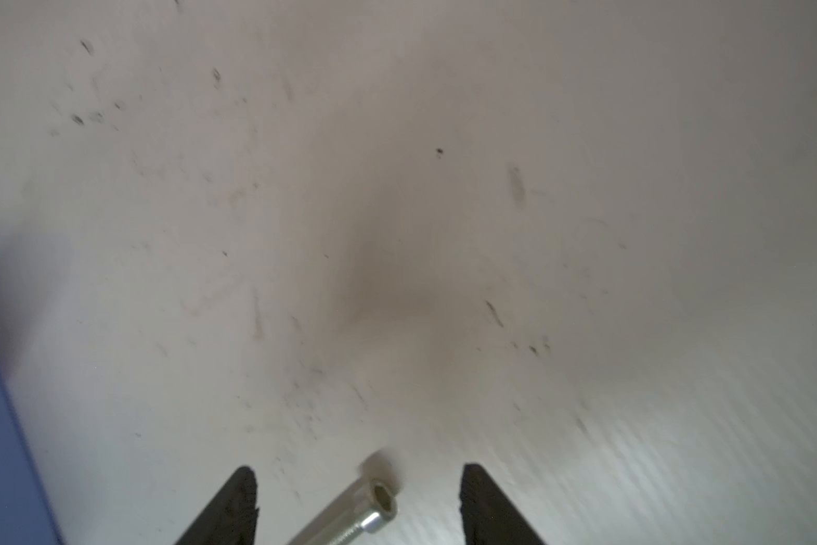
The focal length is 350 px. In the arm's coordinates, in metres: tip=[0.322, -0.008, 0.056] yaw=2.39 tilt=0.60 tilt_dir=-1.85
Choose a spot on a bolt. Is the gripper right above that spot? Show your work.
Bolt: at (341, 528)
Going straight down, the gripper lands at: (389, 428)
Gap right in the image ≈ -0.020 m
Gap up in the image ≈ -0.040 m
Image right, in the arm's axes = (cos(yaw), sin(yaw)) = (cos(2.39), sin(2.39)) = (-0.731, 0.683)
Image up, in the arm's axes = (-sin(yaw), cos(yaw)) = (-0.683, -0.731)
Move = gap right * image right + gap up * image up = -0.020 * (-0.731, 0.683) + (-0.040) * (-0.683, -0.731) = (0.042, 0.016) m
Target = tip + move = (0.322, -0.008) + (0.042, 0.016) = (0.364, 0.008) m
Distance to move = sqrt(0.042^2 + 0.016^2) = 0.045 m
Lined up (within 0.02 m)? 0.045 >= 0.02, so no
